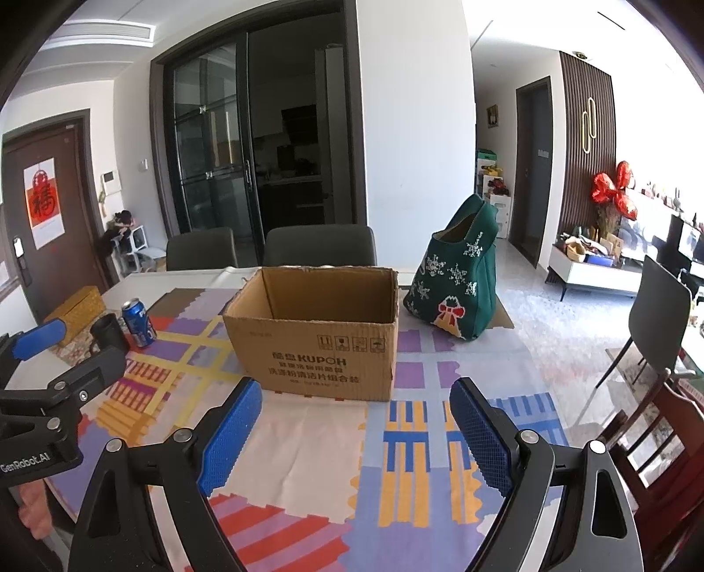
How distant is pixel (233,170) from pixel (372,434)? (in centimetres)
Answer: Approx. 180.9 centimetres
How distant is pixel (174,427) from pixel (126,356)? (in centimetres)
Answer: Approx. 30.9 centimetres
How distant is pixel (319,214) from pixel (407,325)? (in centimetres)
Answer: Approx. 318.1 centimetres
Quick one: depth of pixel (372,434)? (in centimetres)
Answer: Approx. 34.1 centimetres
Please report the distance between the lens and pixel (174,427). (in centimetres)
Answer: Approx. 33.3 centimetres
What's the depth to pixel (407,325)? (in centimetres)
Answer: Approx. 54.8 centimetres
